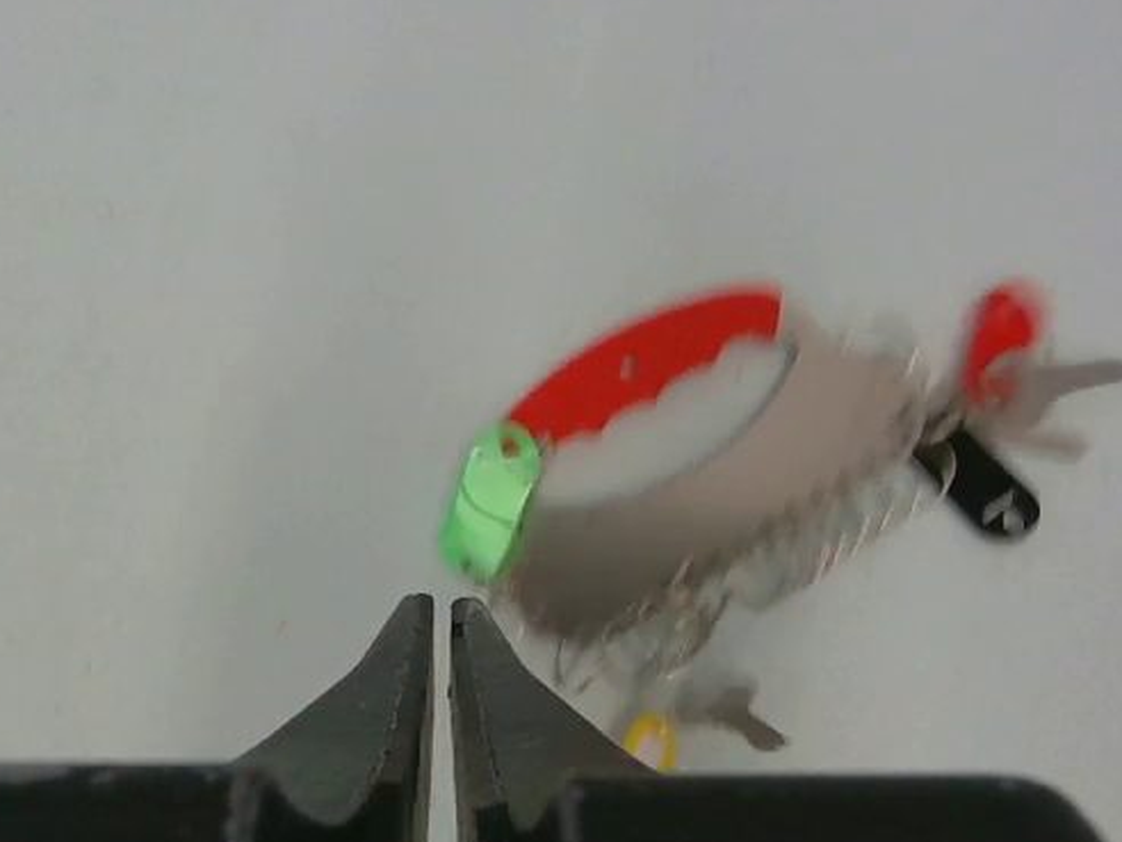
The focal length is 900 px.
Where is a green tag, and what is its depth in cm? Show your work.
Pixel: (507, 459)
Edges: (467, 578), (517, 428)
Size in the image = √((517 - 467)² + (578 - 428)²) = 158 px
Real size ≈ 5.2 cm
Depth = focal length × real size / size in the image = 900 × 5.2 / 158 = 29.6 cm
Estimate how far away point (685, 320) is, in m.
0.30
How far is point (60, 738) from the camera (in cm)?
27.7
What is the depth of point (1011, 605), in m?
0.27
